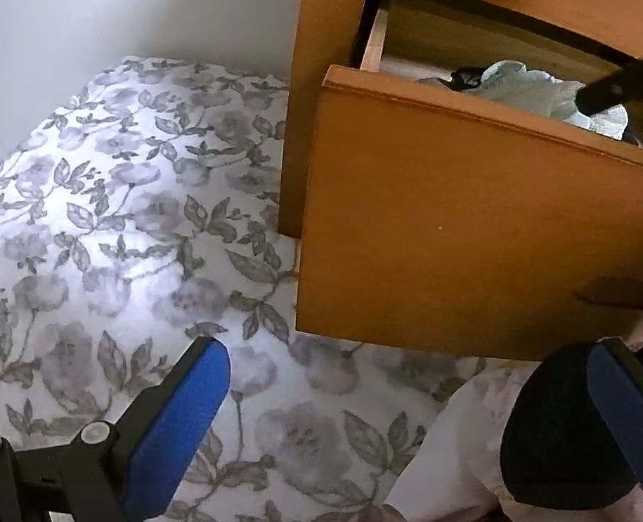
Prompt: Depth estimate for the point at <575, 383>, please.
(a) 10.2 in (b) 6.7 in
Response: (b)

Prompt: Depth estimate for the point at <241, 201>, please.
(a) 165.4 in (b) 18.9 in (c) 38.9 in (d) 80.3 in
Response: (b)

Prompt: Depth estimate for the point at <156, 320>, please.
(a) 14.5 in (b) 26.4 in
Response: (a)

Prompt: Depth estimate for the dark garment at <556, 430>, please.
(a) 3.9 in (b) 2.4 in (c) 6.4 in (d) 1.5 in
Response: (c)

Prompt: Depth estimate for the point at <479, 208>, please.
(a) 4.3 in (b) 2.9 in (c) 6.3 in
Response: (c)

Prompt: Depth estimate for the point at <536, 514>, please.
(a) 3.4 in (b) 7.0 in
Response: (b)

